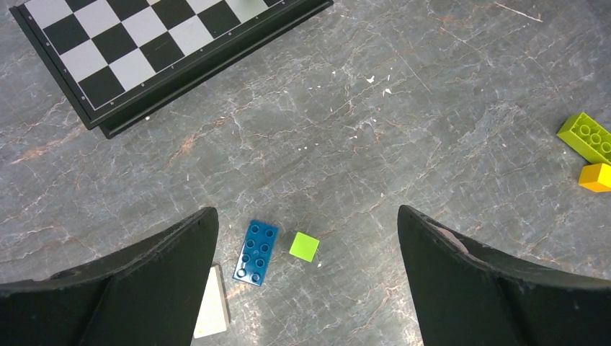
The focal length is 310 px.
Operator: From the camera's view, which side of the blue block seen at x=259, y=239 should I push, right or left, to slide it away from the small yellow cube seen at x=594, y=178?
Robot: Right
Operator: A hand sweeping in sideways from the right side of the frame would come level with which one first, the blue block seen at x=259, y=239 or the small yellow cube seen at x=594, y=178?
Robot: The small yellow cube
